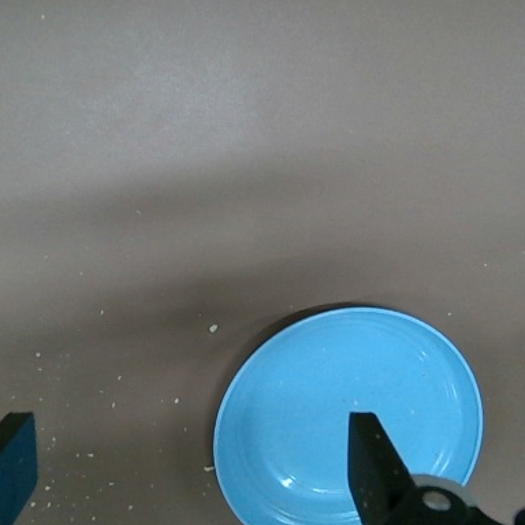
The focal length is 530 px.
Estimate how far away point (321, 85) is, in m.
0.36
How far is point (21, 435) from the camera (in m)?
0.14
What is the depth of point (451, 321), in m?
0.40
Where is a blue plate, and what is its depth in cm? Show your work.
Location: (339, 361)
Edges: (220, 486), (464, 358)
Span in the image = √((464 − 220)² + (486 − 358)²) = 276 px
True span ≈ 19.9 cm
Distance from the camera = focal length × true span / span in the image = 530 × 19.9 / 276 = 38.2 cm
